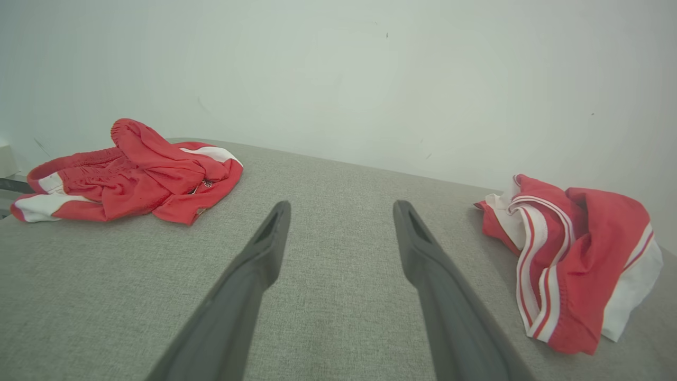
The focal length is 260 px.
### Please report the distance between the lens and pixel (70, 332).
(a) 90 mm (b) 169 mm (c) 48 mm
b

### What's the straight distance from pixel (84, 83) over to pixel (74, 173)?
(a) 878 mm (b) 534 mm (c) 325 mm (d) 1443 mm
b

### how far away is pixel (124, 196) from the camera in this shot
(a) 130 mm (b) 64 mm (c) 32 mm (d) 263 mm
d

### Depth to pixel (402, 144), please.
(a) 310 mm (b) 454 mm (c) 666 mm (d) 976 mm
c

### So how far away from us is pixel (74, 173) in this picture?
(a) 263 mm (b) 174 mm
a

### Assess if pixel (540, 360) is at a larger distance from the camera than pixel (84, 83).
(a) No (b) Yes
a

